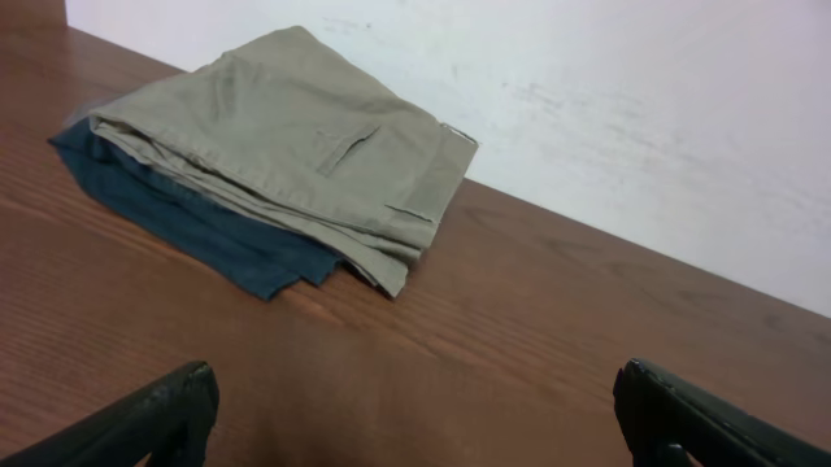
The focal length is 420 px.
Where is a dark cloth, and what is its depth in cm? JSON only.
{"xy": [257, 253], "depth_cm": 31.8}
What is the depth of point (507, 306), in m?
0.39
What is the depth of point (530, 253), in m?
0.49
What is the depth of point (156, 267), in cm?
29.1
